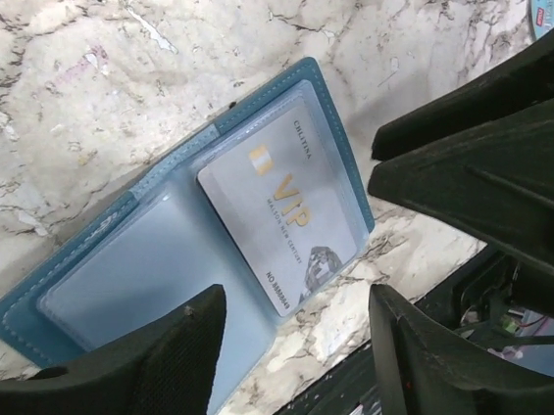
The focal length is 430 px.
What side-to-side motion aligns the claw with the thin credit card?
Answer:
1.3 cm left.
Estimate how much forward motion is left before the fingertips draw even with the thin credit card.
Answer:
Approx. 5.2 cm.
